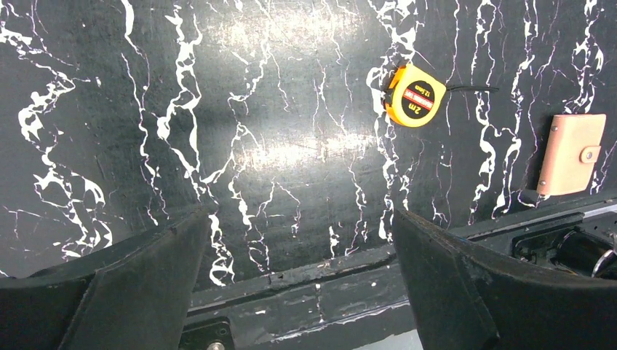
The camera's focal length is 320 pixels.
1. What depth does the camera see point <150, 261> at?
About 9.7 centimeters from the camera.
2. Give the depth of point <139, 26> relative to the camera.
That's 26.6 centimeters.
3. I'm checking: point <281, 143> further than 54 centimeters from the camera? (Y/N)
N.
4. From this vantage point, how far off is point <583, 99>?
Depth: 40.9 centimeters.
